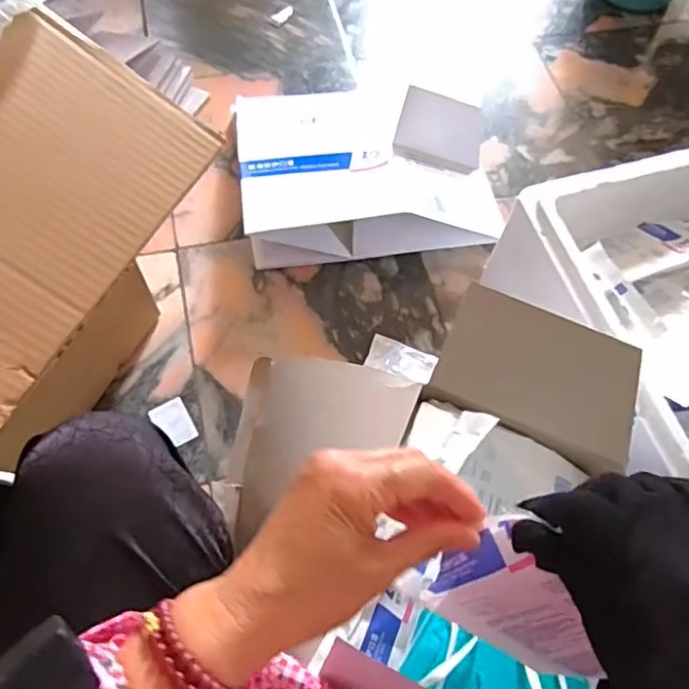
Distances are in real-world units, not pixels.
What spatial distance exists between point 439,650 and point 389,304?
0.606 m

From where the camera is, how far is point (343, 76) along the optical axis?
1.187m

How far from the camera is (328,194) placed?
3.119 ft

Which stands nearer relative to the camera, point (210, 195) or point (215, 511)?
point (215, 511)

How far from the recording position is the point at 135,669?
269 mm

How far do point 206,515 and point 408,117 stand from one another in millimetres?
776

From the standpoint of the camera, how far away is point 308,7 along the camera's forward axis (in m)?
1.253

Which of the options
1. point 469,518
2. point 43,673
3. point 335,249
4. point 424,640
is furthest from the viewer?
point 335,249

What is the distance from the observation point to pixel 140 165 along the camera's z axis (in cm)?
46.4

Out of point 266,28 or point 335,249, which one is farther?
point 266,28

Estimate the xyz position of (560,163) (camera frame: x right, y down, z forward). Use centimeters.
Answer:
(39.8, -33.5, 110.2)

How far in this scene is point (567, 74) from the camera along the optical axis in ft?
3.963

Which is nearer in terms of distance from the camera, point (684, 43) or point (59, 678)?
point (59, 678)

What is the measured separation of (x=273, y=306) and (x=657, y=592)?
2.521 ft

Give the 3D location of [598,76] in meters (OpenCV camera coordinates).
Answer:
(0.517, -0.545, 1.211)

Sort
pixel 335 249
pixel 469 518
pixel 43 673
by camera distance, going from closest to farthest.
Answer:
1. pixel 43 673
2. pixel 469 518
3. pixel 335 249

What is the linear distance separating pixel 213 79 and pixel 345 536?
42.55 inches

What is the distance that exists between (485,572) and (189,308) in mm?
723

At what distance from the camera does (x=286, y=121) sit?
1.050 meters

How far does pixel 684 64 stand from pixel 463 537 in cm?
129.0

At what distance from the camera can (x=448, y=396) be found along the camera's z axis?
1.721 ft

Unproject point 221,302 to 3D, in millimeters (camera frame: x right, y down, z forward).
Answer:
(-197, -68, 955)

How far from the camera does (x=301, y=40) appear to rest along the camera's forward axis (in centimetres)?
121.3
